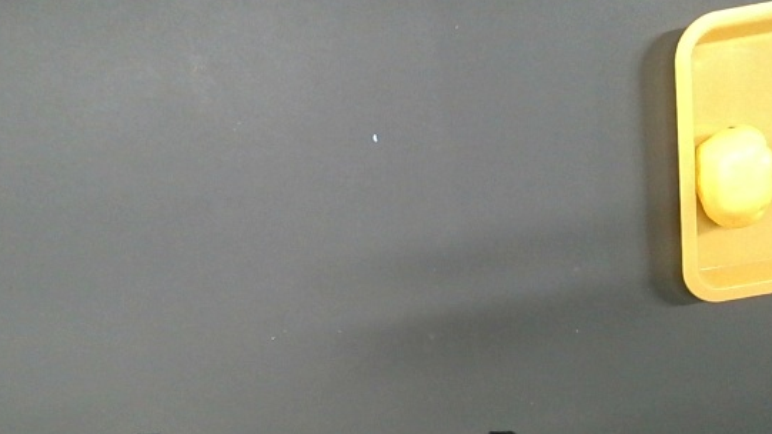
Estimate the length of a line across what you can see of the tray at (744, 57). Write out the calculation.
True size ≈ 26.0 cm
Edge pixels: (744, 7), (744, 296)
Size in the image = 296 − 7 = 289 px
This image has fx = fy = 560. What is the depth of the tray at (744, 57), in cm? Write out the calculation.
Distance = focal length × true size ÷ size in the image = 560 × 26.0 ÷ 289 = 50.4 cm
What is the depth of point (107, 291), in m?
0.541
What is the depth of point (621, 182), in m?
0.527
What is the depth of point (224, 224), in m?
0.529
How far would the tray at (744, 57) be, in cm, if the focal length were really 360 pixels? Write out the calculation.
Distance = focal length × true size ÷ size in the image = 360 × 26.0 ÷ 289 = 32.4 cm
